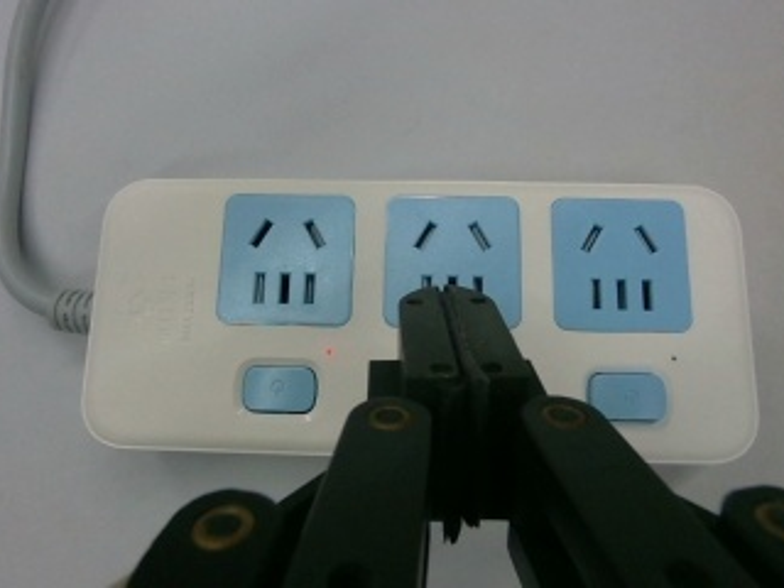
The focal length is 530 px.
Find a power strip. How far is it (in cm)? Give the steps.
Location: (256, 275)
Endpoints: (93, 311), (747, 325)
Size in the image = √((747 - 93)² + (325 - 311)²) = 654 px
Real size ≈ 16.6 cm
Depth = focal length × real size / size in the image = 530 × 16.6 / 654 = 13.5 cm
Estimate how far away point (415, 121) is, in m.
0.175
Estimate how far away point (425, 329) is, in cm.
8.9
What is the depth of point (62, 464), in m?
0.157
